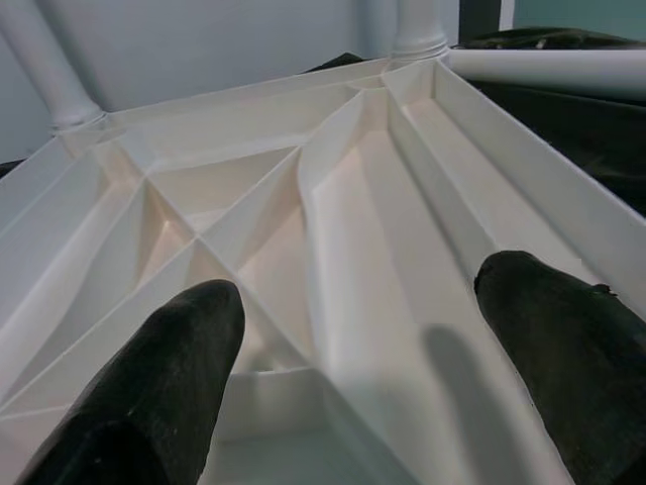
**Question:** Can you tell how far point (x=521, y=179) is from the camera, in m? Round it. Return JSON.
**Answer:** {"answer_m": 0.19}

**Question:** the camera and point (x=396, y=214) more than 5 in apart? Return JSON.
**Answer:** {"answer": true}

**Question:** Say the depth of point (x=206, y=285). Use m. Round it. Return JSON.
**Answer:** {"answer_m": 0.10}

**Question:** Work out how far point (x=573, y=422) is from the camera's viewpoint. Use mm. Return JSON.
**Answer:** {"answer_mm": 68}

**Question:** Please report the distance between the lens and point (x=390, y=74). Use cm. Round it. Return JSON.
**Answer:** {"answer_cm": 29}

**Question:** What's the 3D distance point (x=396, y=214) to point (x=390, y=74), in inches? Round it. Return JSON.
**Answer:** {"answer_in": 5}

